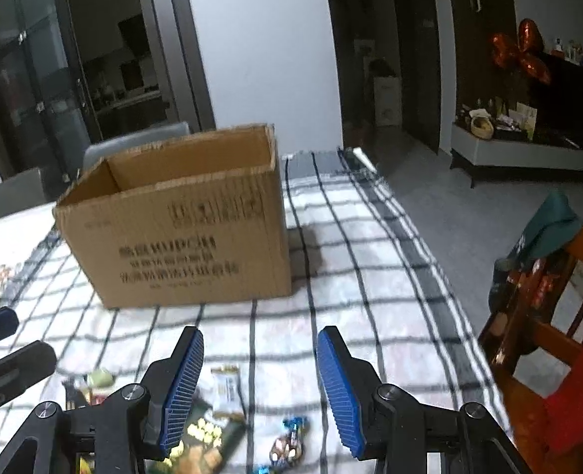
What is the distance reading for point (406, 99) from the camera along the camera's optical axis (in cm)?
300.4

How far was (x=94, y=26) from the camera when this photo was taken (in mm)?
2430

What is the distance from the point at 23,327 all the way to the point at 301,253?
0.420 m

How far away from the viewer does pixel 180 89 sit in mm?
1373

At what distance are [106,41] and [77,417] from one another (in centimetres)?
405.7

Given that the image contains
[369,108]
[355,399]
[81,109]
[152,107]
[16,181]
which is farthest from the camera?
[369,108]

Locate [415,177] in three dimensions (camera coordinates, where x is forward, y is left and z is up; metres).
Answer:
(2.182, -0.950, 0.455)

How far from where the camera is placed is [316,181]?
0.559 m

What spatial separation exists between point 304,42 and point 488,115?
150.2 centimetres

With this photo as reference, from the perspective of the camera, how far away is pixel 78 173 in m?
1.535

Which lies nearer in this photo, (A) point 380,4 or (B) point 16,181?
(B) point 16,181

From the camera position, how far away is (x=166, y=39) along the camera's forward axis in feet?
4.031

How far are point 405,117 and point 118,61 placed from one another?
347.9 cm

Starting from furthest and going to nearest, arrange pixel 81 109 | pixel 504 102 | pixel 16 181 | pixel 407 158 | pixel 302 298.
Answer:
pixel 407 158, pixel 504 102, pixel 81 109, pixel 16 181, pixel 302 298

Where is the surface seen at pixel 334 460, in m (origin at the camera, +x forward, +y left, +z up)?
(0.179, -0.036, -0.161)

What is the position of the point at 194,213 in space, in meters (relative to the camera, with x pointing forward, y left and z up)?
(0.253, 0.083, 0.020)

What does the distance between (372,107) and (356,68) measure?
515 mm

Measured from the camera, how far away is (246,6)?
1040mm

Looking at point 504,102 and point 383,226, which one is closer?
point 383,226

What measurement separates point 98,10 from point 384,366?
13.652 feet

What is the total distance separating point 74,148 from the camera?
1.445 meters

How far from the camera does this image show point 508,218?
1654 mm

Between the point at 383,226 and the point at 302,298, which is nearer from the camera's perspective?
the point at 302,298
